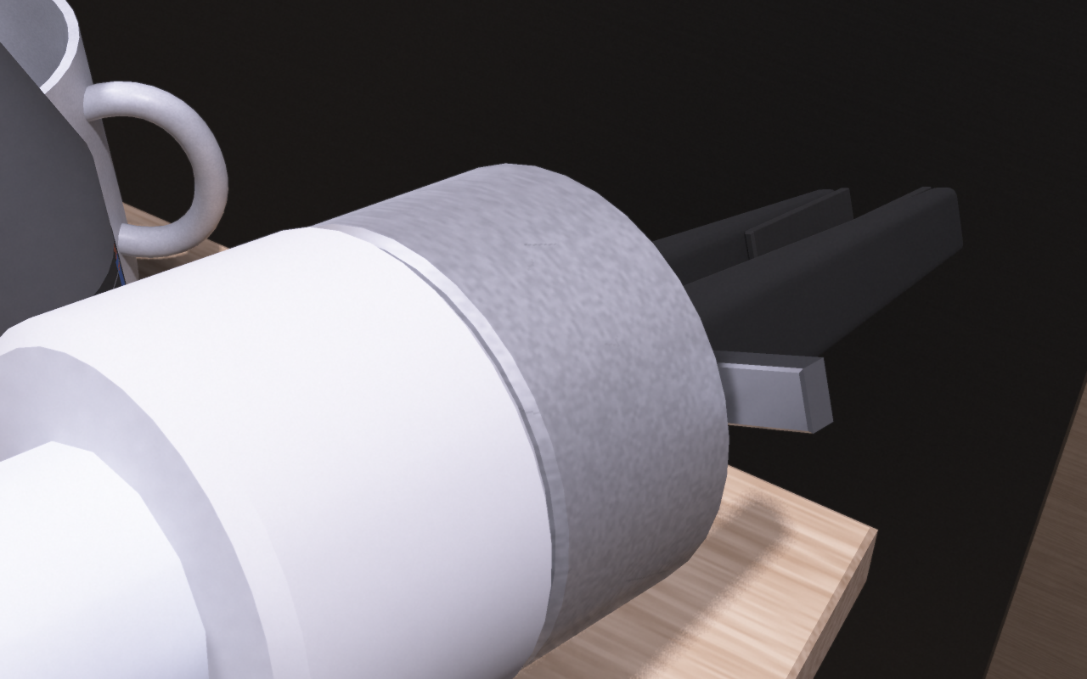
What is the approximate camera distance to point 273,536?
203 millimetres

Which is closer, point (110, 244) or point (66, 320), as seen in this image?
point (66, 320)

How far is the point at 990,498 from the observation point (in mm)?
1008

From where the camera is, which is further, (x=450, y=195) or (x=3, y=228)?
(x=3, y=228)

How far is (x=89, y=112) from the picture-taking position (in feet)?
1.680

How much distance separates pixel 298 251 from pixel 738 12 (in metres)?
0.659

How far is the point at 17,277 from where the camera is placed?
1.286 ft

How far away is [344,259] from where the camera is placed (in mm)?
236

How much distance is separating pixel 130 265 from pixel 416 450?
36.8cm

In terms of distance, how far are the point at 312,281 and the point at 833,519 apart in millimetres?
310

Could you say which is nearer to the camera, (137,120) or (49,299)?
(49,299)

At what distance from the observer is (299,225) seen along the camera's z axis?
1.183m

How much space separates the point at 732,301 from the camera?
0.912ft

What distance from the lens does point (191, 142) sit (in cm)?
51.9

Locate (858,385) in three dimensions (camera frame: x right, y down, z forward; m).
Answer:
(0.179, 0.026, 1.002)

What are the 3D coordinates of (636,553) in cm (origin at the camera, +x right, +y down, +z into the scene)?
(1.3, 3.1, 25.3)

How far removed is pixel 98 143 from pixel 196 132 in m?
0.032

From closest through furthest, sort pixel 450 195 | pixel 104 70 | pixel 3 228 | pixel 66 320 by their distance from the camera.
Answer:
pixel 66 320 → pixel 450 195 → pixel 3 228 → pixel 104 70

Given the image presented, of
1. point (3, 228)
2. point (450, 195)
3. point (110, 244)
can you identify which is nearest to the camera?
point (450, 195)

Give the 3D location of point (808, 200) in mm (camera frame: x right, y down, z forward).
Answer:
(53, -28, 351)

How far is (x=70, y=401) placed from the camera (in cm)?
21.9

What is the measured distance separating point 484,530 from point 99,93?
0.324 meters

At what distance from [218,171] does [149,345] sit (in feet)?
1.067
